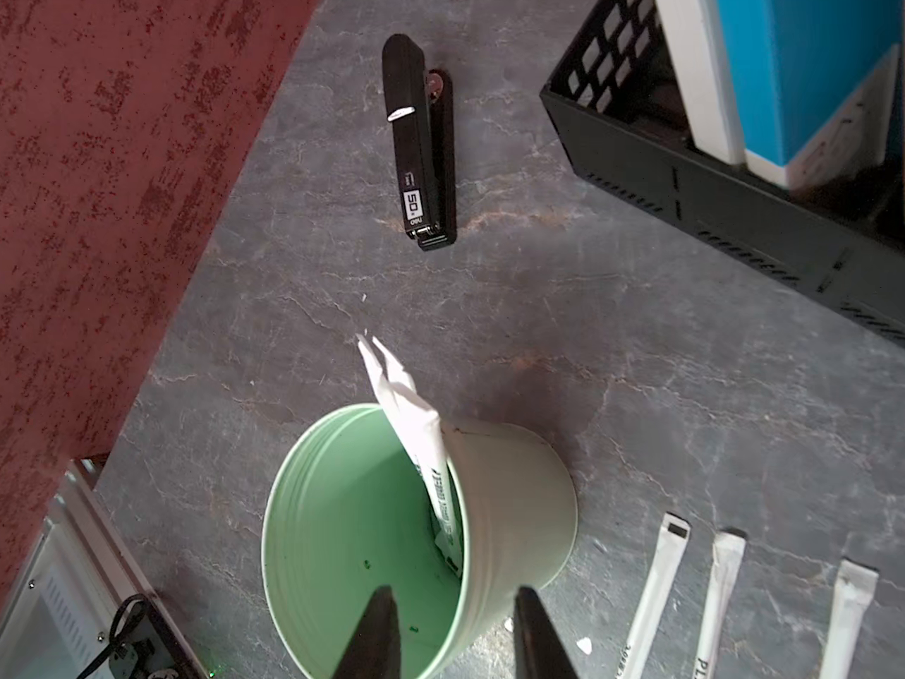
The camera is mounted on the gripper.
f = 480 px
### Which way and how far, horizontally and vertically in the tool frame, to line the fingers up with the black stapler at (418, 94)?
left: 3.4 centimetres; up: 8.8 centimetres

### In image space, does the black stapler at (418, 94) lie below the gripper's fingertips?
no

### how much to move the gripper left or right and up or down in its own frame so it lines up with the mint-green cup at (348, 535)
left: 6.0 centimetres; down: 10.7 centimetres

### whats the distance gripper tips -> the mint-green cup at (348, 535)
about 17.3 centimetres

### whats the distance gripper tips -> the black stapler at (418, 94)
about 35.4 centimetres

